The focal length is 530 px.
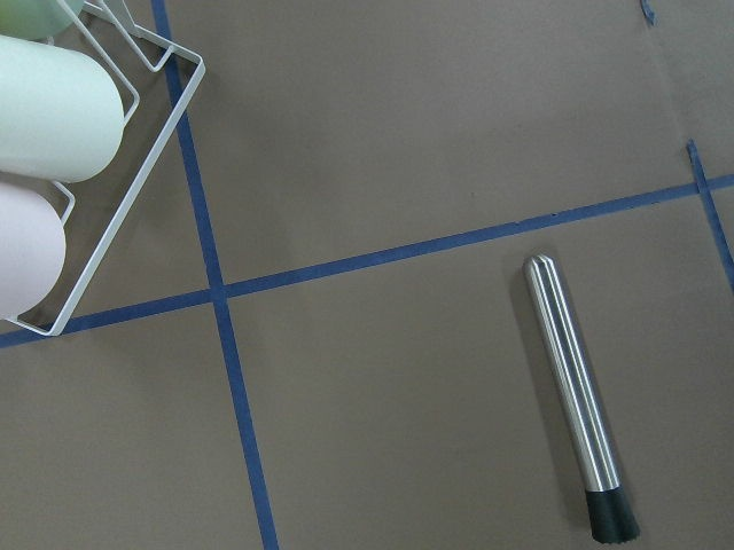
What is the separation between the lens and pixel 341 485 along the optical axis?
0.374 metres

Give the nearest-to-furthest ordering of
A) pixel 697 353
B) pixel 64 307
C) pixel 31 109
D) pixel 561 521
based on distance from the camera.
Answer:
pixel 31 109 → pixel 64 307 → pixel 561 521 → pixel 697 353

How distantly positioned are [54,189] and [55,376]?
13.0 centimetres

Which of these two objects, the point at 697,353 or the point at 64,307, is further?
the point at 697,353

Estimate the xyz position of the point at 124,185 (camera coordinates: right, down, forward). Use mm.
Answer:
(-175, -67, 384)

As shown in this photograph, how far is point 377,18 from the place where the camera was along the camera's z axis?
429 millimetres

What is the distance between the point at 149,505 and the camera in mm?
357

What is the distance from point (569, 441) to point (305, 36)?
0.371 m

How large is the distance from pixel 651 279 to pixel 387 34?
0.945 ft

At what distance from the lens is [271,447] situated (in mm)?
372

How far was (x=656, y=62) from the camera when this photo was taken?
454mm

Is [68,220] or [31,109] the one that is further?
[68,220]

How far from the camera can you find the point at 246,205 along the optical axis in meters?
0.394

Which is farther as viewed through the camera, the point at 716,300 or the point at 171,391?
the point at 716,300

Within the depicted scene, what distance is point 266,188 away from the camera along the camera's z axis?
398mm

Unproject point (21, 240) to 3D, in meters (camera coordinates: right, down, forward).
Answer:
(-0.170, -0.019, 0.261)

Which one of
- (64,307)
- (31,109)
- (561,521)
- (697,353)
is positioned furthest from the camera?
(697,353)

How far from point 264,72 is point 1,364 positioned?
27.9 cm

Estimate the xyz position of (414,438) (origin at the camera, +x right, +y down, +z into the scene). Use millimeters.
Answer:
(34, 116, 385)

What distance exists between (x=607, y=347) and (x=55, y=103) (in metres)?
0.397

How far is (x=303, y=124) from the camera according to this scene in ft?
1.341

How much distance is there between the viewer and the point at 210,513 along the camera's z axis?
1.185 ft

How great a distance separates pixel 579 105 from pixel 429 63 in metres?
0.129
